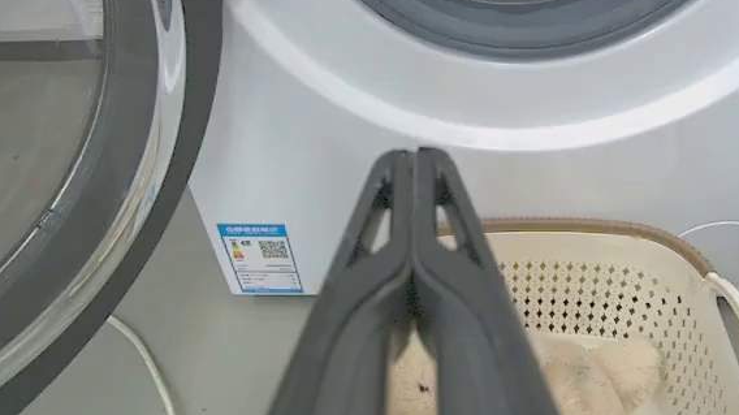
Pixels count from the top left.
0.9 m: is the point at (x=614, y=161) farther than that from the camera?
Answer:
No.
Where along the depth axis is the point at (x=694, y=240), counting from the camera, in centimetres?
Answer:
Around 57.9 cm.
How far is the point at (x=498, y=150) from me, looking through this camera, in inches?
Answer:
Around 20.8 in.
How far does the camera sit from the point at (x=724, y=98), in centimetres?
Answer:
Around 46.3 cm.
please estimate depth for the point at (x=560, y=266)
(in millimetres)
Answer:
Around 596 mm.
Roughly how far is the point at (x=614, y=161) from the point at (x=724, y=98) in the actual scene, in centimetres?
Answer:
Around 10.0 cm.
